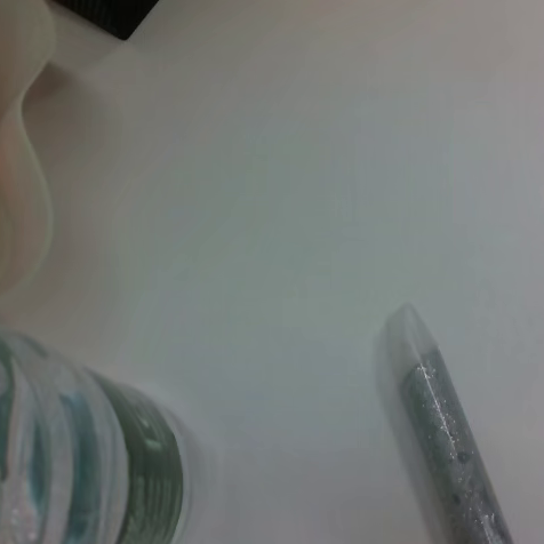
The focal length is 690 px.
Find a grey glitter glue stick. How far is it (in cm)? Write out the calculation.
Position in the image: (448, 449)
Edge pixels: (418, 440), (467, 422)
Size in the image = sqrt((467 - 418)^2 + (440 - 422)^2) = 52 px
Actual size ≈ 1.5 cm
Depth = focal length * actual size / size in the image = 690 * 1.5 / 52 = 19.9 cm
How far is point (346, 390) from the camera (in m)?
0.216
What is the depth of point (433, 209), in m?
0.229
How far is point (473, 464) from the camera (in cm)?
20.4
